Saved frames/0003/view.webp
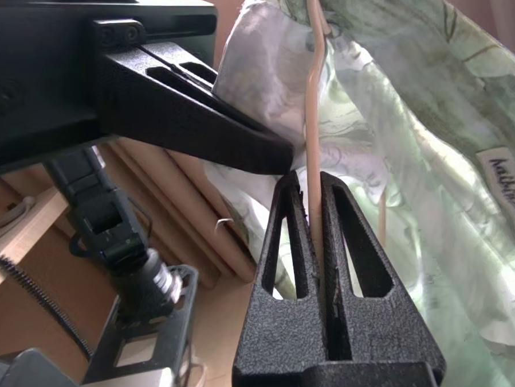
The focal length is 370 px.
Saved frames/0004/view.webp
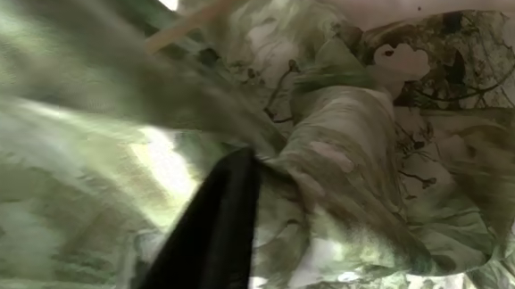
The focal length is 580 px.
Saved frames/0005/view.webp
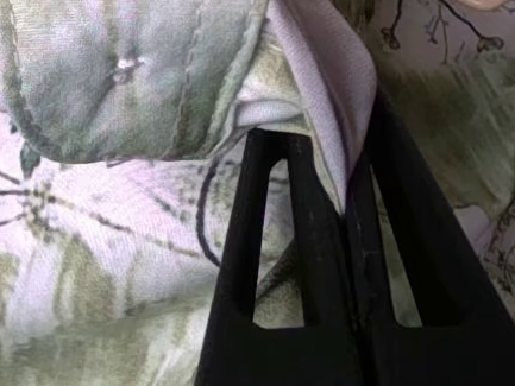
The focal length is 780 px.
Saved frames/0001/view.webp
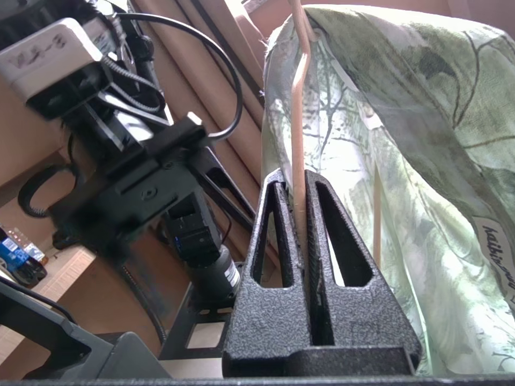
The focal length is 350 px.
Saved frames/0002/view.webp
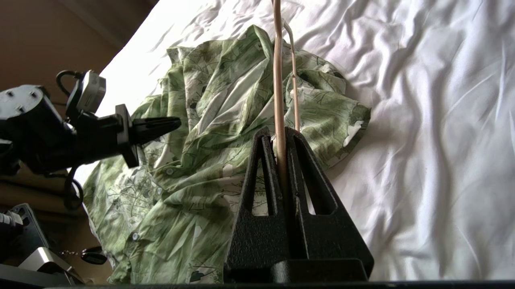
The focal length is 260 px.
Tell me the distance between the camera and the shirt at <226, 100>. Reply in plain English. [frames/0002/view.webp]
The camera is 0.52 meters from the shirt at <226, 100>.
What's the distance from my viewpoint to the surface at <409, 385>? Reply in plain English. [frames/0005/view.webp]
Estimated at 0.08 meters.
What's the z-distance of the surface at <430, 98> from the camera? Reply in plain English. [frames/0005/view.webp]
Depth: 0.30 meters.
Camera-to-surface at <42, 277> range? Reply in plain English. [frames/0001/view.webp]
Somewhere near 0.93 meters.
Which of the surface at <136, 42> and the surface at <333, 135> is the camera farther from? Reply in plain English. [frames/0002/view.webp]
My answer is the surface at <136, 42>.
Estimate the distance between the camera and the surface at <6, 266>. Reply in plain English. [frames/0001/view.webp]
Roughly 0.89 meters from the viewpoint.
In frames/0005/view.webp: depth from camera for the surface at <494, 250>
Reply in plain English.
Maybe 0.33 meters.
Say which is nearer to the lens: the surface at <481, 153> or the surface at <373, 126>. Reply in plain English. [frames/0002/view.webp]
Pretty sure it's the surface at <481, 153>.
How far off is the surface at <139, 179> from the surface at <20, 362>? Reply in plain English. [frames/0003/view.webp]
Just about 1.05 meters.
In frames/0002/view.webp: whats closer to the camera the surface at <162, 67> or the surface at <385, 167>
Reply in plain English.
I'd say the surface at <385, 167>.
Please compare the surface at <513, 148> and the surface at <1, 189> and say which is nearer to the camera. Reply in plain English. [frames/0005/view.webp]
The surface at <1, 189> is closer to the camera.
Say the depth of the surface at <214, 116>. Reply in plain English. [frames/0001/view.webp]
Roughly 1.18 meters from the viewpoint.
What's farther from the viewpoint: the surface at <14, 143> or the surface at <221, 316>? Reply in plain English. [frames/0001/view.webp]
Farther: the surface at <14, 143>
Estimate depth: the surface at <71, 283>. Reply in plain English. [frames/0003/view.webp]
Its depth is about 1.45 meters.
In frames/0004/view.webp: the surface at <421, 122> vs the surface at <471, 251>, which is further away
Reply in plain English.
The surface at <421, 122>, I'd say.
